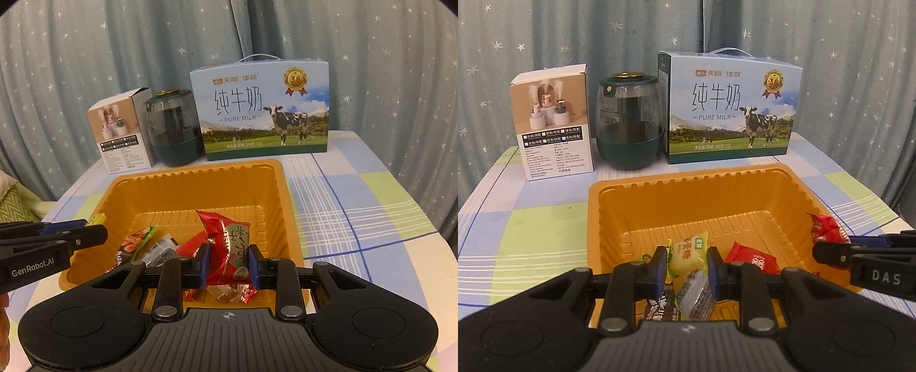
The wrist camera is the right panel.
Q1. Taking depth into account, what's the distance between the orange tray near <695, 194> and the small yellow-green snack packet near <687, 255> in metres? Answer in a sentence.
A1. In the real scene, the orange tray near <695, 194> and the small yellow-green snack packet near <687, 255> are separated by 0.173 metres, point to point.

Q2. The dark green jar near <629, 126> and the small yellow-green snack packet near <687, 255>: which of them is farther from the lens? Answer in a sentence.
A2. In this photo, of the dark green jar near <629, 126> and the small yellow-green snack packet near <687, 255>, the more distant one is the dark green jar.

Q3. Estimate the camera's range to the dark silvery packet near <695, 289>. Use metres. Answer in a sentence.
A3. Judging by eye, the dark silvery packet near <695, 289> is 0.228 metres from the camera.

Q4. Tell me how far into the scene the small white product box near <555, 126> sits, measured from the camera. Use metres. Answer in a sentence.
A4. The distance between the lens and the small white product box near <555, 126> is 0.370 metres.

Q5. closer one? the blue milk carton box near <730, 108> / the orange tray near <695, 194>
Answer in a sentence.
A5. Between the blue milk carton box near <730, 108> and the orange tray near <695, 194>, the one that comes first in depth is the orange tray.

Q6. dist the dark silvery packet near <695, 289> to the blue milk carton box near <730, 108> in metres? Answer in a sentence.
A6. A string stretched from the dark silvery packet near <695, 289> to the blue milk carton box near <730, 108> would measure 0.333 metres.

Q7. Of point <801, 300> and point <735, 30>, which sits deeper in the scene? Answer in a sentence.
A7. From the camera's viewpoint, the farther of point <801, 300> and point <735, 30> is point <735, 30>.

